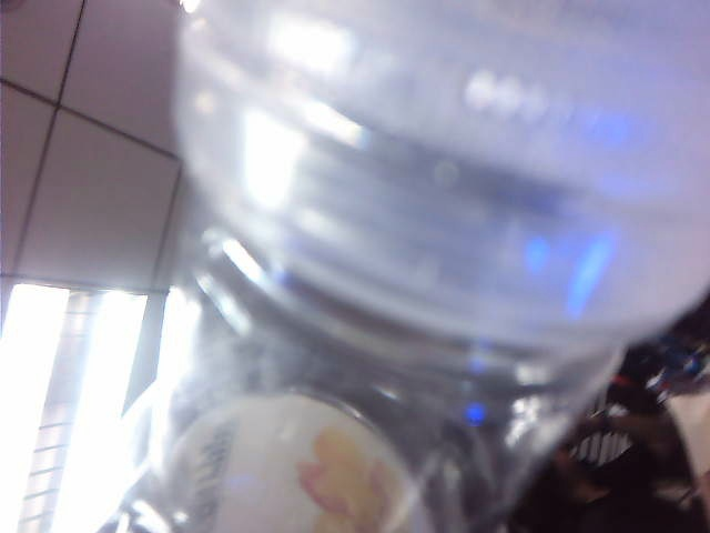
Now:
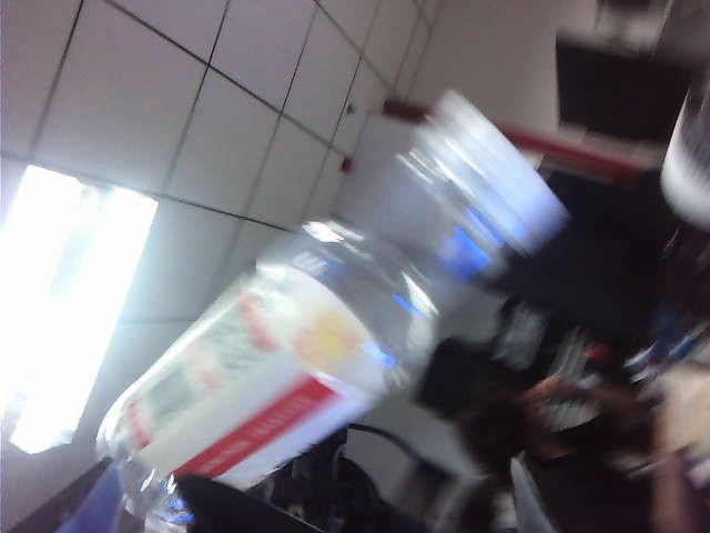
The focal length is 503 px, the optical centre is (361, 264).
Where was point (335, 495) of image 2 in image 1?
moved
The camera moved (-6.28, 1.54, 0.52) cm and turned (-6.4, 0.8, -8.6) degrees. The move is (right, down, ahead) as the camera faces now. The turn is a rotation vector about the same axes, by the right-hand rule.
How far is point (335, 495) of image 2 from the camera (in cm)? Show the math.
Same point in image 1: it moved, so can't triangulate
Estimated depth ≈ 26.2 cm
